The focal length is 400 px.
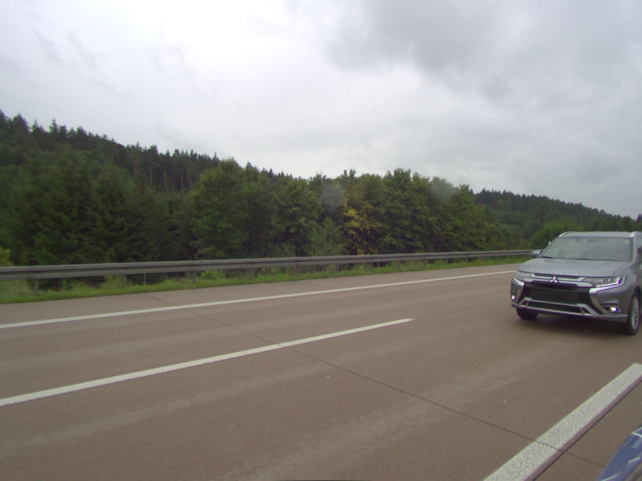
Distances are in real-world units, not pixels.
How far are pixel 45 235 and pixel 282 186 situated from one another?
24.0m

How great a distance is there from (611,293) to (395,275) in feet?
32.0

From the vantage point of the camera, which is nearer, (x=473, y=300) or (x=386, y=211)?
(x=473, y=300)

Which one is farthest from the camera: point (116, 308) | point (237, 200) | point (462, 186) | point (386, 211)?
point (462, 186)

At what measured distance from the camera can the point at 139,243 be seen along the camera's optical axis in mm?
42180

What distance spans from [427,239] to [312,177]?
21903 millimetres

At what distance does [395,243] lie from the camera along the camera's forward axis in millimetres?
61991

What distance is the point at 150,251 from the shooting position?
42305mm

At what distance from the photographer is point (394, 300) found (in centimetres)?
948

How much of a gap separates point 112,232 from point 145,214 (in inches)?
157

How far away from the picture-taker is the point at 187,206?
53.2 m

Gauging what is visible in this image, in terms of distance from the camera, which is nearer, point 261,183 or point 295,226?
point 295,226

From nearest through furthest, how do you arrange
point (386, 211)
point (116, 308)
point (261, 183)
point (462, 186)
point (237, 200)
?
point (116, 308), point (261, 183), point (237, 200), point (386, 211), point (462, 186)

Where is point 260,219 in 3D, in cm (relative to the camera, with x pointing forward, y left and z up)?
(4721, 715, 236)

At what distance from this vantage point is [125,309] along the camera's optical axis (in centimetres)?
814

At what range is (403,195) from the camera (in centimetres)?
6010

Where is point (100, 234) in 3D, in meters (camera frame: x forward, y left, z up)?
(39.24, 21.62, 0.60)

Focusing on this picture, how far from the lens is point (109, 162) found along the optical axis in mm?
42498

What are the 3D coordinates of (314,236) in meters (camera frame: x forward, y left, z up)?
(35.16, 0.54, 0.37)

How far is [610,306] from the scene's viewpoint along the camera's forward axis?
6125mm

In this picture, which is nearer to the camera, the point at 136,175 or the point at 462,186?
the point at 136,175

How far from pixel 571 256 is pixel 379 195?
5147cm

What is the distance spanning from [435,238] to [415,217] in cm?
585
